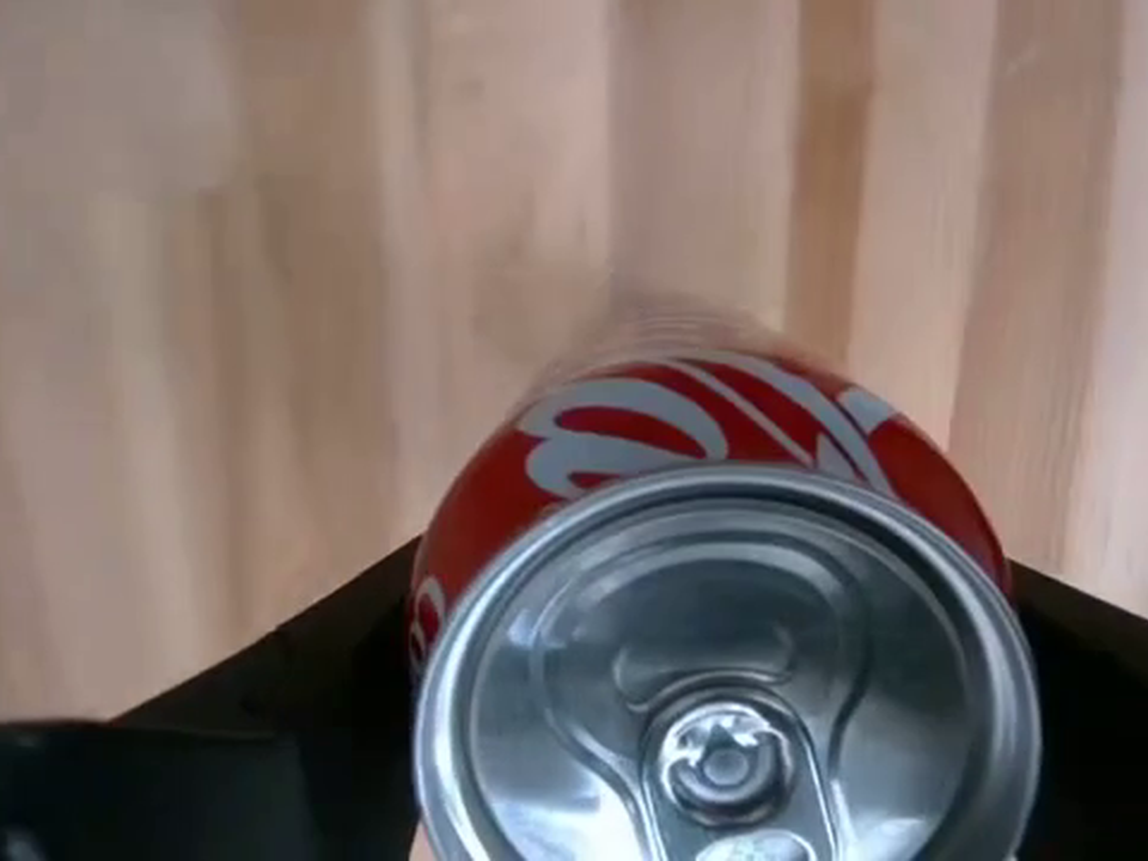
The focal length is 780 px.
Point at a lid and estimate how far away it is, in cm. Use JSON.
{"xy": [728, 685], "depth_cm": 6.8}
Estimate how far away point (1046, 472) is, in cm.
19.9
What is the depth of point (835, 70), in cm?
17.6
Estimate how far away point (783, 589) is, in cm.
6.7
